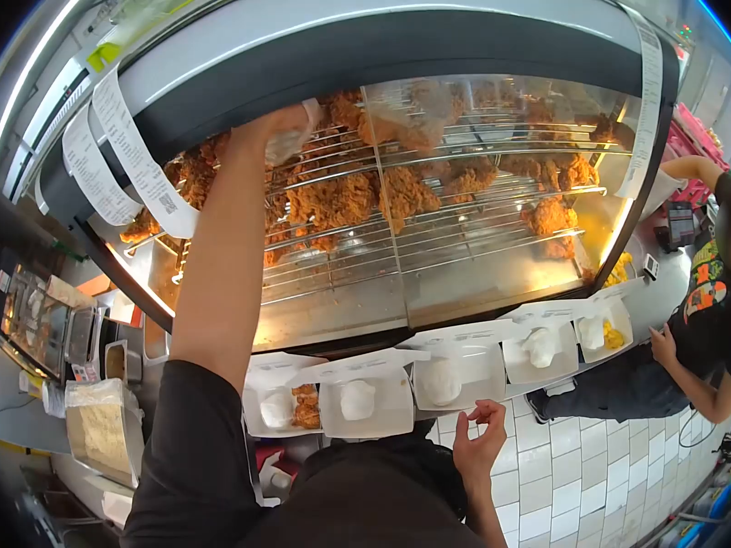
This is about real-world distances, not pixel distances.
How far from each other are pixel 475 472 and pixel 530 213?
1.580ft

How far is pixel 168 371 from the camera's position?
184 millimetres

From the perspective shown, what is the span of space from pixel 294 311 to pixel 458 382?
1.227 ft

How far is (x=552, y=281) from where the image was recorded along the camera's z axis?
0.481 metres

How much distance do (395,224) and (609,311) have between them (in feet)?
2.067

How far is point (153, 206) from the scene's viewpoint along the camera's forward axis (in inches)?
8.69

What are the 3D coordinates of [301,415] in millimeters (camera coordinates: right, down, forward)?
(-144, 314, 560)

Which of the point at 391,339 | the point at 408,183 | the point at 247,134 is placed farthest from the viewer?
the point at 391,339

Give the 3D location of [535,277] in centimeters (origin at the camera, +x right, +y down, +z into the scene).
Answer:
(34.2, 0.5, 49.6)

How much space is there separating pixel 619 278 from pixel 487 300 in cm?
46.5

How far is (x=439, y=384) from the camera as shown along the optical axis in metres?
0.528

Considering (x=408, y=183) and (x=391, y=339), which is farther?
(x=391, y=339)

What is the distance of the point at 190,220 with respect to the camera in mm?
234

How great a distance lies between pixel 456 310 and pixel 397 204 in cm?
24.0

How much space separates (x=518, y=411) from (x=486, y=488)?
1.020 metres

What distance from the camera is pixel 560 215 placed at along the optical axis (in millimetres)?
455

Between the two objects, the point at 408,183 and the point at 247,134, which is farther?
the point at 408,183

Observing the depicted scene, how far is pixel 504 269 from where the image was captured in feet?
1.653

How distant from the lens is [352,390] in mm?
552

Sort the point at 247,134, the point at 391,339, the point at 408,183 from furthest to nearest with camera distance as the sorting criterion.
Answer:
the point at 391,339 → the point at 408,183 → the point at 247,134

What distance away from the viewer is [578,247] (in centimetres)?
49.8

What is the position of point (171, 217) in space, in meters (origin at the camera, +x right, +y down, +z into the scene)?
(-0.195, -0.058, 0.229)
